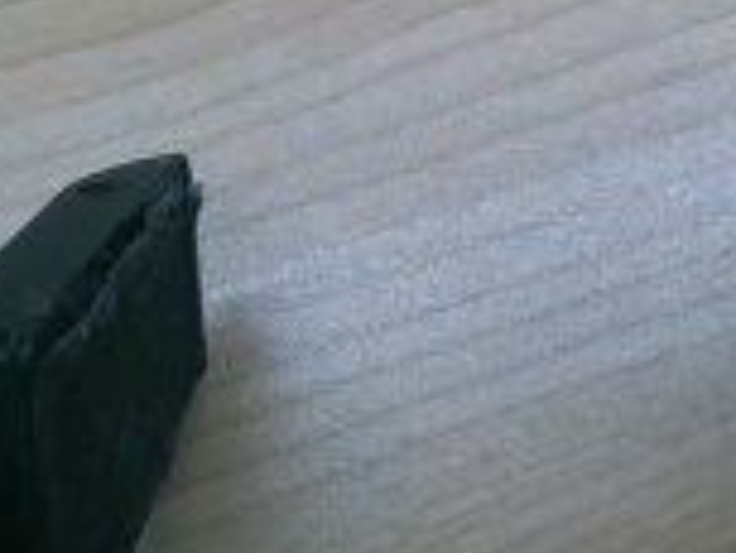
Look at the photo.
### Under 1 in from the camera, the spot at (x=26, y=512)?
No

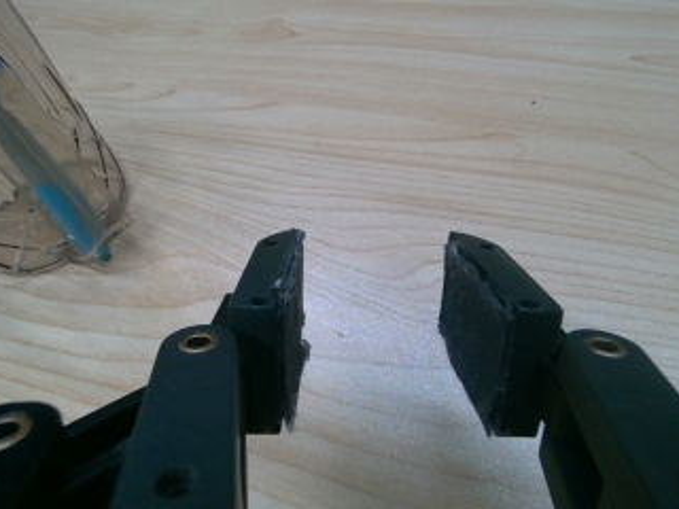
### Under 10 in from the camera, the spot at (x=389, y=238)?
Yes

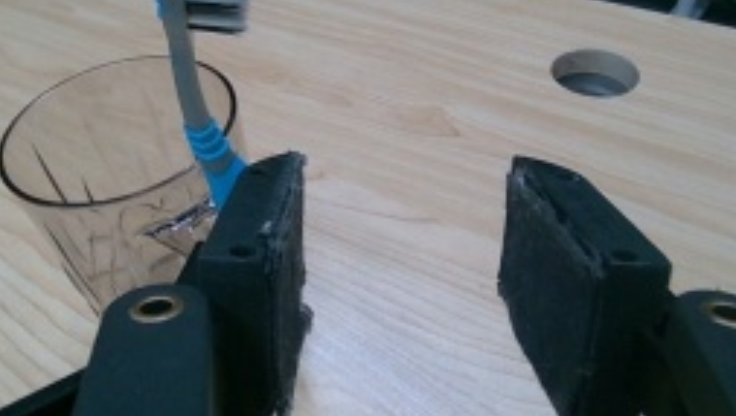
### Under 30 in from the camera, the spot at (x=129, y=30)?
Yes

